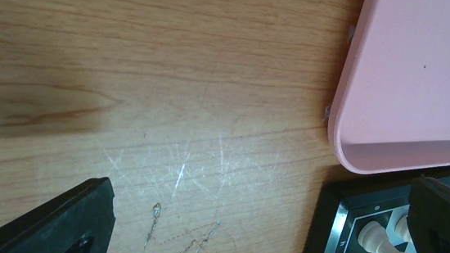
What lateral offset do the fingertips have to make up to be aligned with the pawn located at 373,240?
Right by 6.3 cm
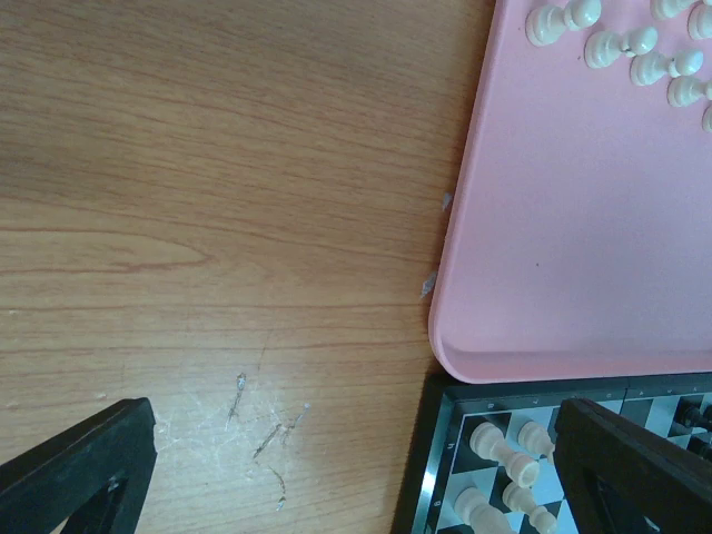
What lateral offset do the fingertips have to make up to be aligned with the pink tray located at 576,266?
Right by 12.2 cm
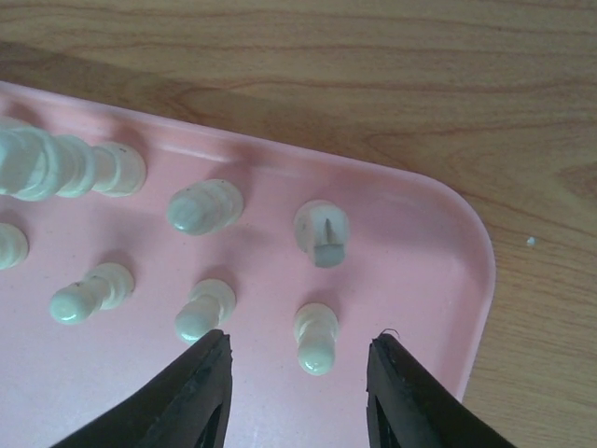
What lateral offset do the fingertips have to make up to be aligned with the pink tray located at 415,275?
Right by 3.9 cm
